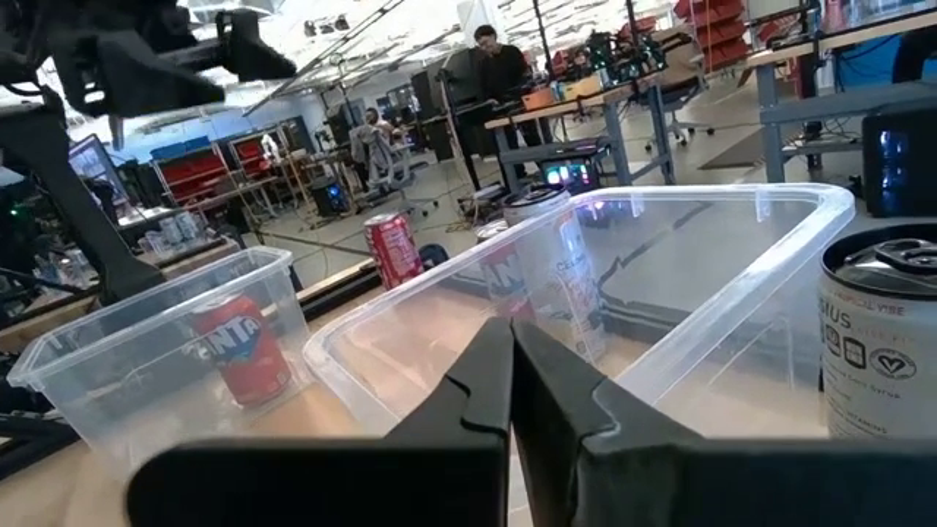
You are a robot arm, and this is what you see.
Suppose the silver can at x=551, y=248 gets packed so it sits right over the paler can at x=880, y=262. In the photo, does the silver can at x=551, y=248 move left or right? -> right
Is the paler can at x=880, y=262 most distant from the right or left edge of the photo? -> left
